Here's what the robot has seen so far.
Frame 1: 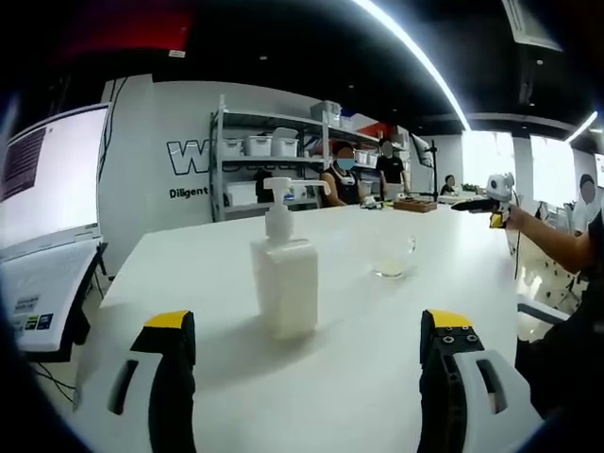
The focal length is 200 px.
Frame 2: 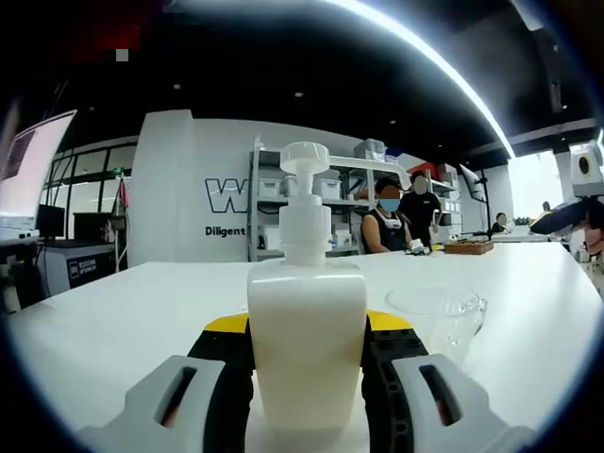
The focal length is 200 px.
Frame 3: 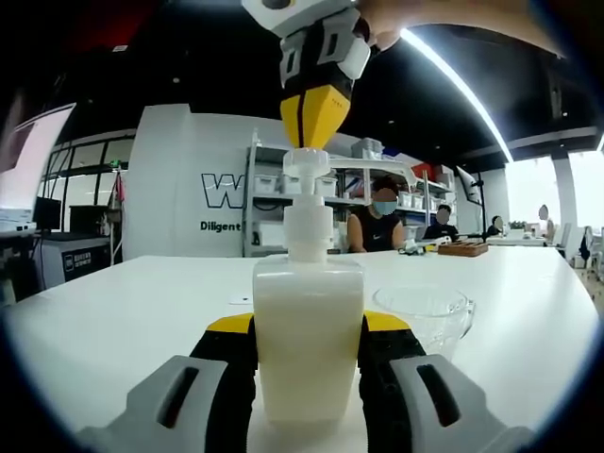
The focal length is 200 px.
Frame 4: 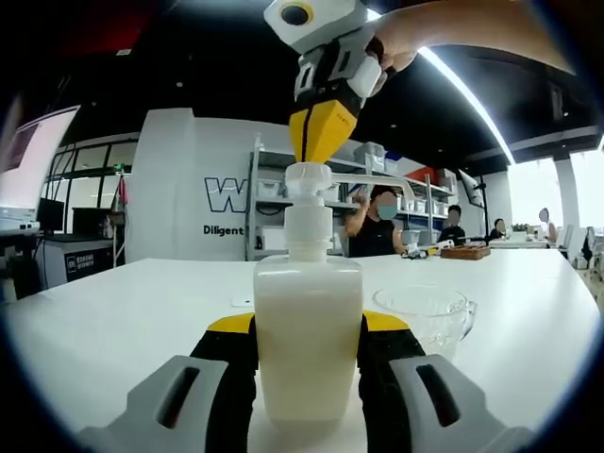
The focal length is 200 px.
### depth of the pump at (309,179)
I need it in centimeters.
About 11.3 cm.

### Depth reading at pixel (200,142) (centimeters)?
About 230.5 cm.

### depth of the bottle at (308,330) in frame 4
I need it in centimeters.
About 9.0 cm.

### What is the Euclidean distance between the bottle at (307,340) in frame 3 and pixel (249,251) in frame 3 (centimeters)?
About 204.2 cm.

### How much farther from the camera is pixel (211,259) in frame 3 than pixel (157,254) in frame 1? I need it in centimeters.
34.8 cm.

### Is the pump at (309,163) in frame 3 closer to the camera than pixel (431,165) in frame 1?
Yes.

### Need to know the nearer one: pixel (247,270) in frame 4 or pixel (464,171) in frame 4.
Pixel (247,270) in frame 4.

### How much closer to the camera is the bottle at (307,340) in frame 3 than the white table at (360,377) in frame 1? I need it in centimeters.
7.3 cm.

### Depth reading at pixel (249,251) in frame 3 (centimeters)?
About 203.0 cm.

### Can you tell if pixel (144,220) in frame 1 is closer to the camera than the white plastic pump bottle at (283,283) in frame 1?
No.

